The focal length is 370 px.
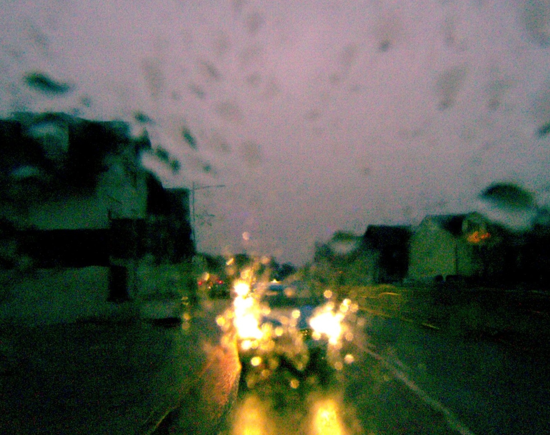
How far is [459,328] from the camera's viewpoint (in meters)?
10.4

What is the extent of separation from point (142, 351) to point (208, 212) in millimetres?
18186

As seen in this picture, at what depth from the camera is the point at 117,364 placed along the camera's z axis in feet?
25.1

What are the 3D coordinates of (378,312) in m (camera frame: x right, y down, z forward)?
(4.86, 4.36, 16.62)

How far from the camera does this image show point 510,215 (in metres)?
37.3

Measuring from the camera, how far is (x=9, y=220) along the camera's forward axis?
17291 millimetres

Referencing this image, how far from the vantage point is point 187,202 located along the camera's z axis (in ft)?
129

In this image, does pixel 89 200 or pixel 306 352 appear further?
pixel 89 200

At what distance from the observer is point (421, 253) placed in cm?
4907

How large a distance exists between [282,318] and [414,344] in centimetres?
440

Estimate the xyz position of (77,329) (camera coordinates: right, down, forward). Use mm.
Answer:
(-7274, 4141, 13642)

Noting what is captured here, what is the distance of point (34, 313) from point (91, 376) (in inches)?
350

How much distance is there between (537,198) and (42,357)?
41.0 meters

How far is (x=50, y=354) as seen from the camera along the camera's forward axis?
8.49m

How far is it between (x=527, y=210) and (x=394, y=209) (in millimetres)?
31462

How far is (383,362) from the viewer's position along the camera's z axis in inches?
274

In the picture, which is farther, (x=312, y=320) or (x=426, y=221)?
(x=426, y=221)

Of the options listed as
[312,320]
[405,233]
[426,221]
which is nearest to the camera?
[312,320]

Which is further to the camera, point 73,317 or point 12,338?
point 73,317

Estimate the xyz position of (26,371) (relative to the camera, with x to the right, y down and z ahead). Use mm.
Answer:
(-4805, 2967, 7036)

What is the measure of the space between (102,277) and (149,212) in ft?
40.8

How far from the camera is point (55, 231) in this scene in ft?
57.2

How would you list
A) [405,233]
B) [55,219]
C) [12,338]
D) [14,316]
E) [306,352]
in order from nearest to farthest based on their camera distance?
[306,352]
[12,338]
[14,316]
[55,219]
[405,233]
